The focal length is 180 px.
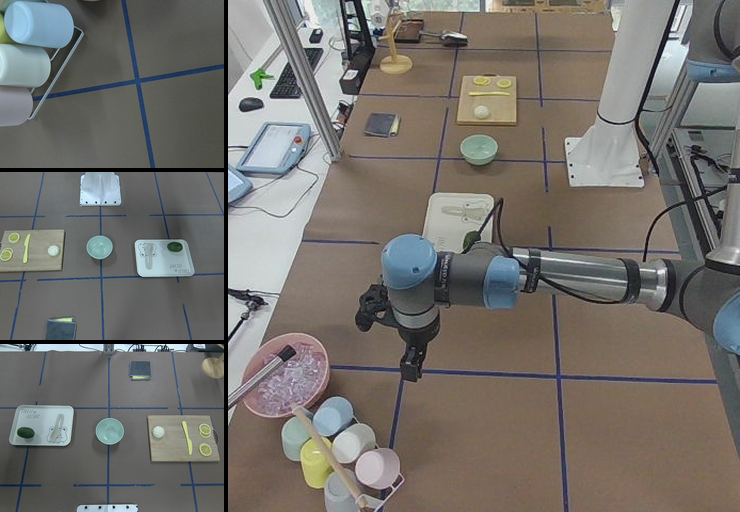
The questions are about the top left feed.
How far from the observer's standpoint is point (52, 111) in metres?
0.40

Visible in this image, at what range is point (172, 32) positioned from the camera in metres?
0.39

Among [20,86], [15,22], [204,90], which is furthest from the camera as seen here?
[204,90]

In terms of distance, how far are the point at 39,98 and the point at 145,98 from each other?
0.770 ft

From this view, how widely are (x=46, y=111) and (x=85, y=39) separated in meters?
0.18

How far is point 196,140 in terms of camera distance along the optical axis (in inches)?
14.76

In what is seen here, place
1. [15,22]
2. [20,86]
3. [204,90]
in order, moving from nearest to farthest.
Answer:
1. [15,22]
2. [20,86]
3. [204,90]

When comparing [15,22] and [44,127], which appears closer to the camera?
[15,22]

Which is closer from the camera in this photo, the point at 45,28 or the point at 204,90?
the point at 45,28

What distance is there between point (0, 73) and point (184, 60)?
0.34 m

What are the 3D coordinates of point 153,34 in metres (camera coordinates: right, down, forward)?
(0.089, -0.107, 0.390)

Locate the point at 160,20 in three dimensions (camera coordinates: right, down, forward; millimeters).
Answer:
(105, -136, 390)

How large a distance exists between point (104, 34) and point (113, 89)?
12.3 cm

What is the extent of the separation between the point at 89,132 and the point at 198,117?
0.23 meters

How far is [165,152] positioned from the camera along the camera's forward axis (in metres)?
0.38

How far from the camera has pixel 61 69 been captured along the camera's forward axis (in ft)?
1.30

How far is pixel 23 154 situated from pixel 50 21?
0.30 meters

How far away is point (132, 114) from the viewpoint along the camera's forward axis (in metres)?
0.39

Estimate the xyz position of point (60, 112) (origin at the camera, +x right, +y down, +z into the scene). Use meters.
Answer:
(-0.114, 0.063, 0.397)

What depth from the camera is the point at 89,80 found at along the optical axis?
395 millimetres

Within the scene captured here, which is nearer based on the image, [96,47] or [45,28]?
[45,28]

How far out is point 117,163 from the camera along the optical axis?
0.38m

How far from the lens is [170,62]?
1.263ft
